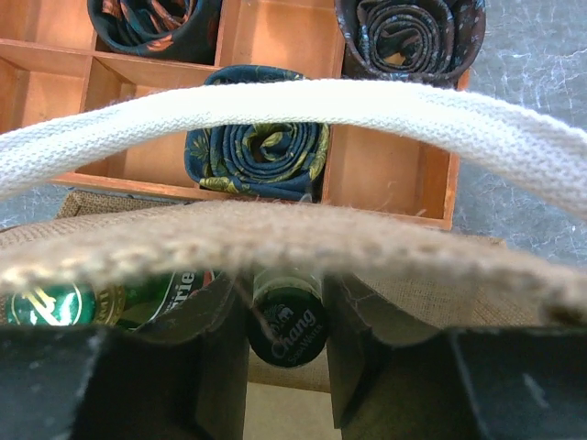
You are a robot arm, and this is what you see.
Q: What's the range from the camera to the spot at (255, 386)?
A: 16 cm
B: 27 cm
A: B
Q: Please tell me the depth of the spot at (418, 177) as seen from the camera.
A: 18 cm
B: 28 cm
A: B
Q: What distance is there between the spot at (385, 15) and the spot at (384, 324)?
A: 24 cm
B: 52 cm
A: A
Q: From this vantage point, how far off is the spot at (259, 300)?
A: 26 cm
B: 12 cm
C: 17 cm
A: B
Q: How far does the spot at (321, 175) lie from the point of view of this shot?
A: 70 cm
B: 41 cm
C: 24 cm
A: C
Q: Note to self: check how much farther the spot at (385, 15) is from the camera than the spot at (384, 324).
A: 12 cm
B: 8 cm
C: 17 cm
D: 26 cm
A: C
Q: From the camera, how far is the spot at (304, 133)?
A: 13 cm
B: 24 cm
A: B
